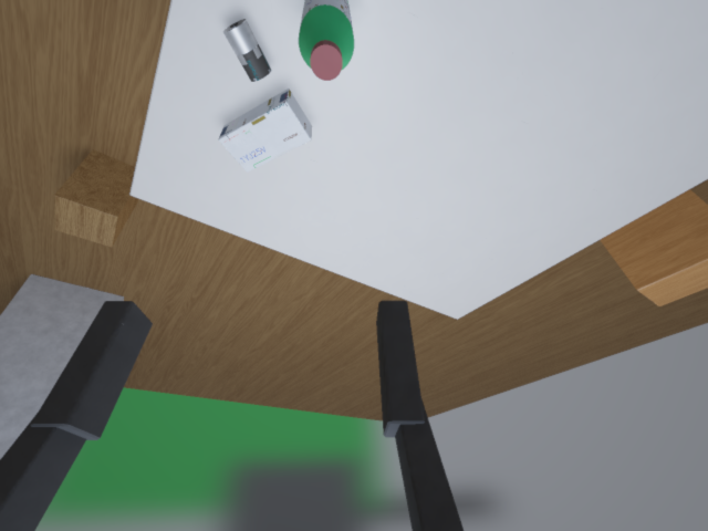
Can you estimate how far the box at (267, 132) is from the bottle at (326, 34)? 0.206 m.
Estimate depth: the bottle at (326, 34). 0.300 m.
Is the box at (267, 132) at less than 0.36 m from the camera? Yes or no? No.
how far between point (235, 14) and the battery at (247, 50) 0.045 m.
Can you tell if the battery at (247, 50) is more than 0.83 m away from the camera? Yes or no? No.
